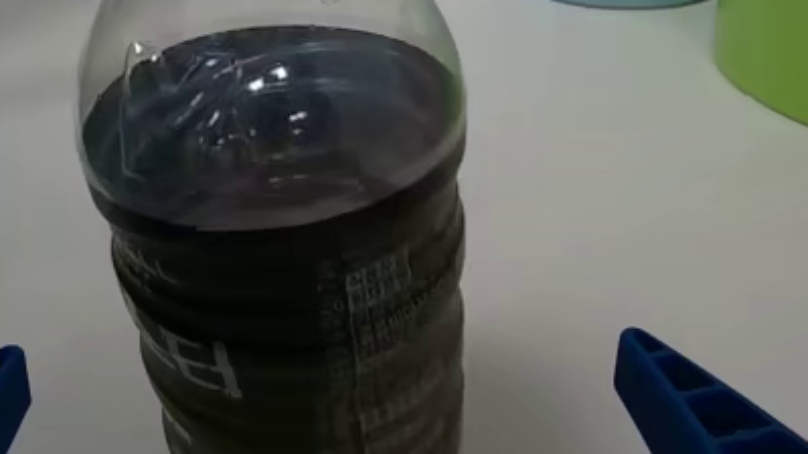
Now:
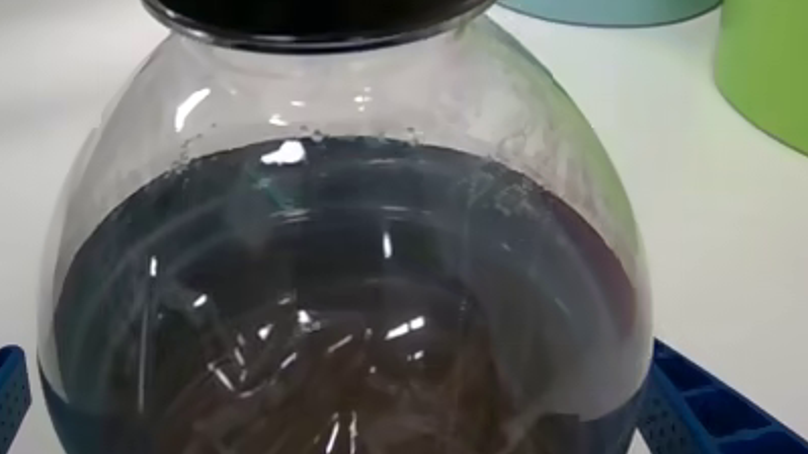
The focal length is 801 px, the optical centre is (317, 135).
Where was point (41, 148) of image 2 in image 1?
hidden
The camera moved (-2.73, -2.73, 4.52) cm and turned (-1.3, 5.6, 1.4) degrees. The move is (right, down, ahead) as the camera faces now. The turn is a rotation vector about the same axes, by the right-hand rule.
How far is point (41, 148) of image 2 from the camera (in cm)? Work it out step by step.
In image 1: hidden, so can't triangulate
Depth by eye ≈ 33.3 cm
